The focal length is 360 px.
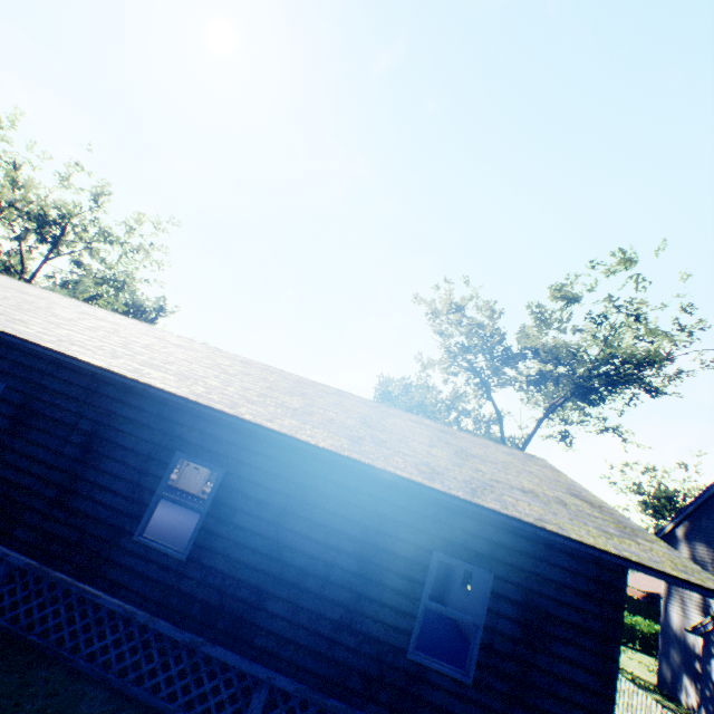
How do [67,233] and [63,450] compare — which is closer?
[63,450]

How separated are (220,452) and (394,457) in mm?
3290

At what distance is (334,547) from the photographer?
6172mm

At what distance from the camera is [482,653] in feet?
18.5

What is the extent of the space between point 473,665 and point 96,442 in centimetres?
764

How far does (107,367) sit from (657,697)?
977 inches

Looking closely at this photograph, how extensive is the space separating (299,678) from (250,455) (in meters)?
3.55

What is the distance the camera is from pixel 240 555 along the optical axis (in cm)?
617

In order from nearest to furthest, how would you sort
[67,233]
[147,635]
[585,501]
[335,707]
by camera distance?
[335,707], [147,635], [585,501], [67,233]

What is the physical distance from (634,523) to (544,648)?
297 cm

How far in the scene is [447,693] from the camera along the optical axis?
5.47 m

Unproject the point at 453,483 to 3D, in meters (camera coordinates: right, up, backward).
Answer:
(1.53, -2.01, -5.68)

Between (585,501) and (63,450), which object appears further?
(585,501)

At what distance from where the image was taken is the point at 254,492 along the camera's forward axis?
650 cm

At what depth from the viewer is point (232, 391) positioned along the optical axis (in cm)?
715

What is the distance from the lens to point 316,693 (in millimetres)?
5457

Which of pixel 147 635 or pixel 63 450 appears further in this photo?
pixel 63 450

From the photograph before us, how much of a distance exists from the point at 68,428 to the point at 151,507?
2.37m

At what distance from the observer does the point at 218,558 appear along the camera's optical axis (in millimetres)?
6160

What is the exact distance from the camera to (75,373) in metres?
7.34

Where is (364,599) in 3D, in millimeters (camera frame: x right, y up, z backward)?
(120, -4014, -5906)

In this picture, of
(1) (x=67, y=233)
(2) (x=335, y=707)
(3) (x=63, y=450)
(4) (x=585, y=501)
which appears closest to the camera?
(2) (x=335, y=707)

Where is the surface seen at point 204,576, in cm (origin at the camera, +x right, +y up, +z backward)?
(-259, -373, -607)
